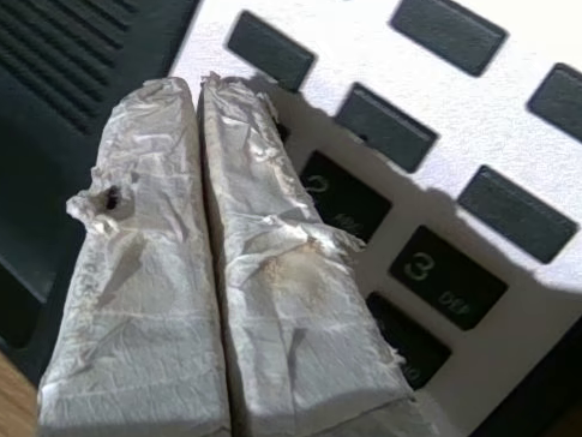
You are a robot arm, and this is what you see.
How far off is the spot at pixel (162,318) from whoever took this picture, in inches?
3.1 in
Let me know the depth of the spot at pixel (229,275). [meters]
0.086 m
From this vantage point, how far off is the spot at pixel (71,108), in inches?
5.8 in
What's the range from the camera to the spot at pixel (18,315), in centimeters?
18.4 cm
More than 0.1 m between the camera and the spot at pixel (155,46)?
Yes
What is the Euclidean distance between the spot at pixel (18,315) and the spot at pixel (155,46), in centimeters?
8.6 cm
